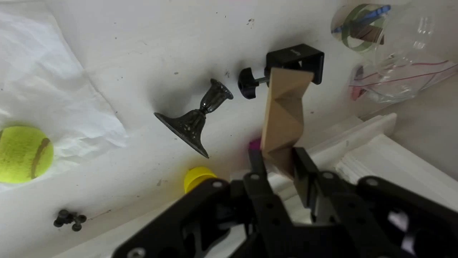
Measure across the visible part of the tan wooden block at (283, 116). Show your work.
Real size ≈ 5.8 cm
Opposite edges: (275, 166), (292, 70)
Size in pixels = sqrt((292 - 275)^2 + (166 - 70)^2) = 97 px
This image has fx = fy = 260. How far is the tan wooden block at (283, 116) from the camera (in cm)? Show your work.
Depth = focal length * real size / size in pixels = 260 * 5.8 / 97 = 15.5 cm
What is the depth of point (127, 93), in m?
0.347
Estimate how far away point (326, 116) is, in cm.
53.2
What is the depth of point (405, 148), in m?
0.477
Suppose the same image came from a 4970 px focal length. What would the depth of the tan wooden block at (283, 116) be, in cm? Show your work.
Depth = focal length * real size / size in pixels = 4970 * 5.8 / 97 = 297.2 cm
